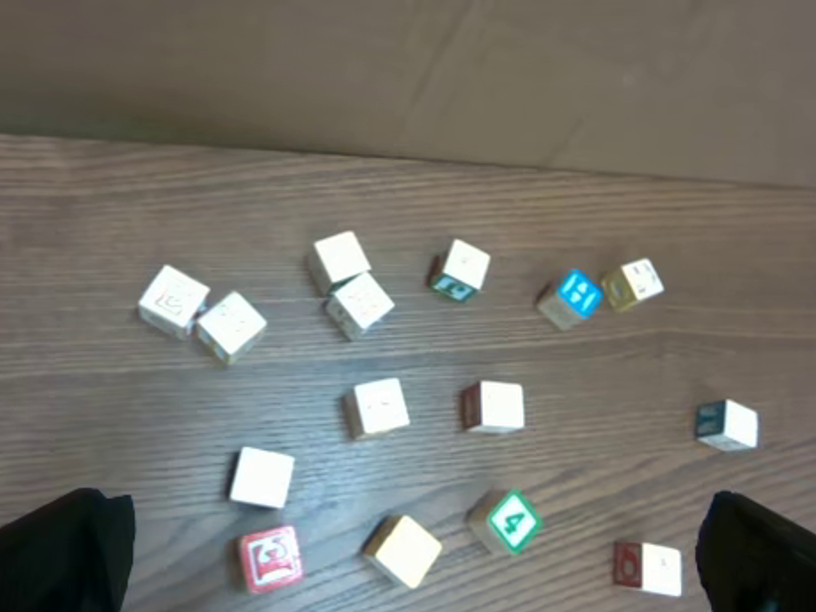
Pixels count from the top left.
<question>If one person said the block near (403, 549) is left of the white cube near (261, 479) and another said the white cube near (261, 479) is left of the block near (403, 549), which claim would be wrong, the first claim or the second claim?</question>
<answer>The first claim</answer>
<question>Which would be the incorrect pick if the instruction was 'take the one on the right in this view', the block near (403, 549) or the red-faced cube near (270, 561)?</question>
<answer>The red-faced cube</answer>
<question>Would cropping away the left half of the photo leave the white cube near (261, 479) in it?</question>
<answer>No</answer>
